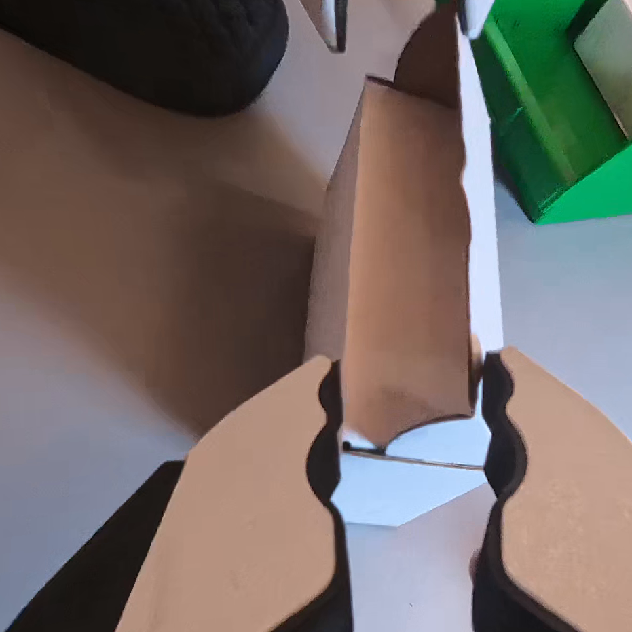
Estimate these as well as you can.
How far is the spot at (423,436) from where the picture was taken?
146 mm
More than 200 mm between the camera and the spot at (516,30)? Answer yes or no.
Yes
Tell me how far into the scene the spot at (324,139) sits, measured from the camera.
353 mm
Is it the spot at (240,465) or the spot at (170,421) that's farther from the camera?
The spot at (170,421)
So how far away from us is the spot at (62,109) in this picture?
313 mm
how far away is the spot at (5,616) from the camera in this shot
202 mm
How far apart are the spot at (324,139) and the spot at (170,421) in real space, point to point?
196 mm
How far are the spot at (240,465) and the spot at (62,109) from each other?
272 mm
